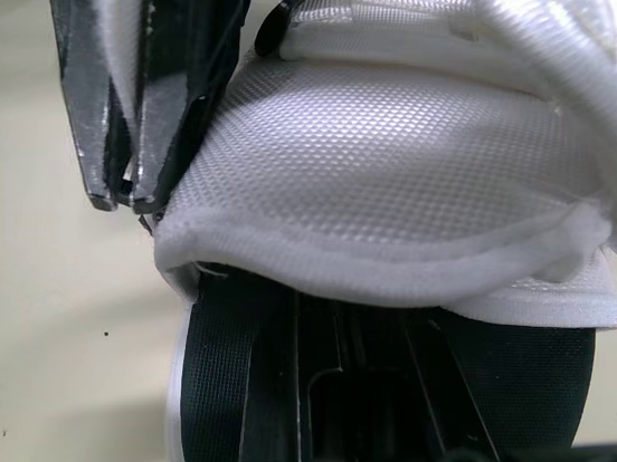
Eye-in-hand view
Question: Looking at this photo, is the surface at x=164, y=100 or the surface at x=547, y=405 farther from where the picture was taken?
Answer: the surface at x=547, y=405

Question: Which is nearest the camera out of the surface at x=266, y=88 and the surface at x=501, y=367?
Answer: the surface at x=266, y=88

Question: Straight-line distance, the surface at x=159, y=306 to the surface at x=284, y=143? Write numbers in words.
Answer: seven centimetres

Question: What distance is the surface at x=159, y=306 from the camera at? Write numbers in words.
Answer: eleven centimetres

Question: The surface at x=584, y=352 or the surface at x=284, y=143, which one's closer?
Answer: the surface at x=284, y=143

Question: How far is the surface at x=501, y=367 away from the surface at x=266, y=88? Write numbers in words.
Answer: seven centimetres

